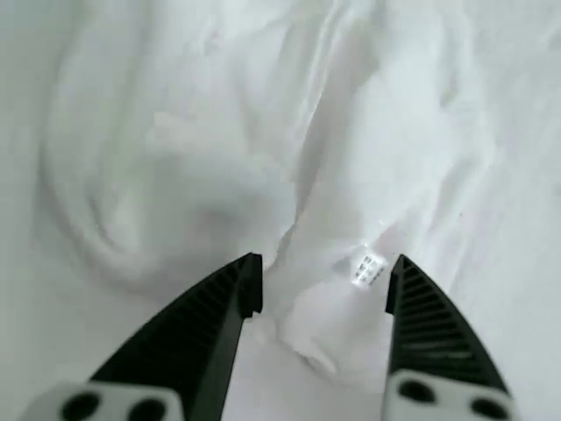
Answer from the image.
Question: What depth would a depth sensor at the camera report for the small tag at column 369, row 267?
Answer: 0.171 m

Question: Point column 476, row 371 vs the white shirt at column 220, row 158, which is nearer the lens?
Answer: point column 476, row 371

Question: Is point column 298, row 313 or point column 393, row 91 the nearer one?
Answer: point column 393, row 91

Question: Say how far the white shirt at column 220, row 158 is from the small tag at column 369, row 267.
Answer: 0.079 m

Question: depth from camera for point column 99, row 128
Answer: 0.169 m

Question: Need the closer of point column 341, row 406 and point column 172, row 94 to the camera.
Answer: point column 172, row 94

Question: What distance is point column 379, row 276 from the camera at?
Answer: 0.172 m

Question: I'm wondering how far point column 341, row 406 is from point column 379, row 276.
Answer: 0.070 m

